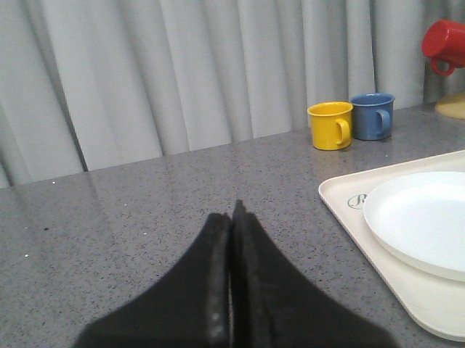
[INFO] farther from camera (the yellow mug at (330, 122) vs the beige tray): The yellow mug.
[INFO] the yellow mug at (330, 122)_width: 6.9 cm.
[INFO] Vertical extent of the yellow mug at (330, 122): 6.8 cm.
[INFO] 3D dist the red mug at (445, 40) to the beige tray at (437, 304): 49.8 cm.
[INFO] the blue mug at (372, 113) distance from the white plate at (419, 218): 25.8 cm.
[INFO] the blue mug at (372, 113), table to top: 7.0 cm.
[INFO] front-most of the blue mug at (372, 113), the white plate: The white plate.
